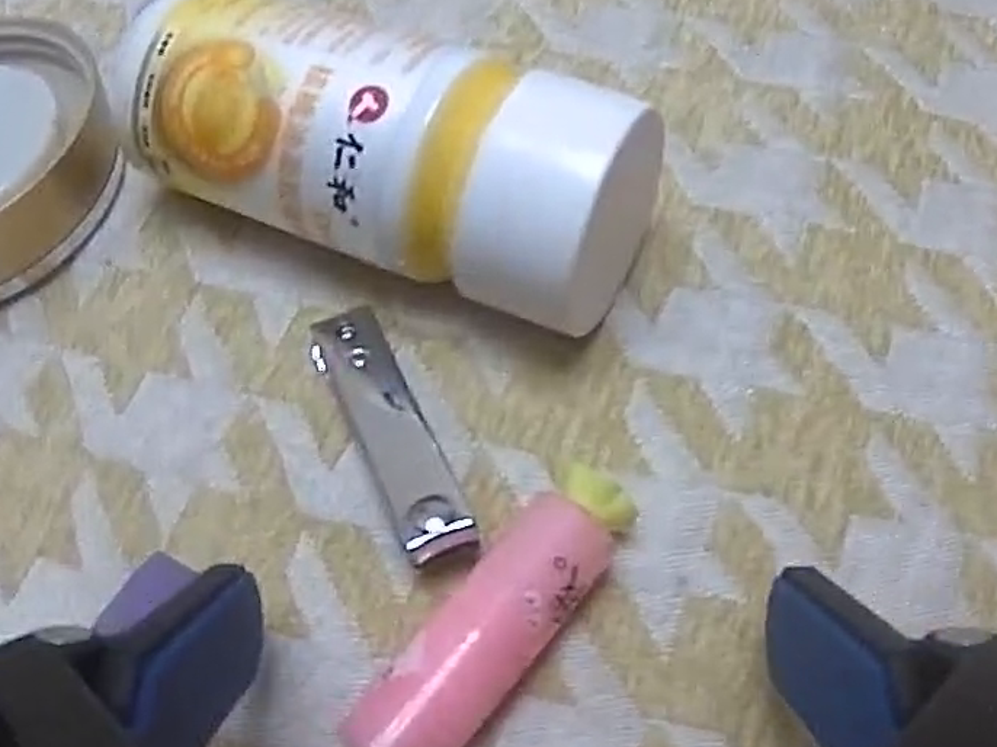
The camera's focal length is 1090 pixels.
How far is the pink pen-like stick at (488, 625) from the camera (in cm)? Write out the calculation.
Real size ~ 1.6 cm
Endpoints: (452, 595), (533, 662)
Size in pixels = sqrt((533 - 452)**2 + (662 - 595)**2) = 105 px
Distance = focal length * real size / size in pixels = 1090 * 1.6 / 105 = 16.6 cm
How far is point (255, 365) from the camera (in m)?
0.21
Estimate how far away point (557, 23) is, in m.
0.27
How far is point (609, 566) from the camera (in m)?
0.18
